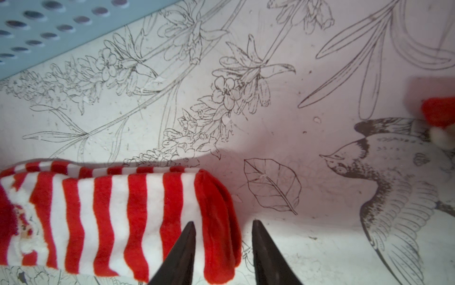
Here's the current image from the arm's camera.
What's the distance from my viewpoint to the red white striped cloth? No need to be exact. 6 inches
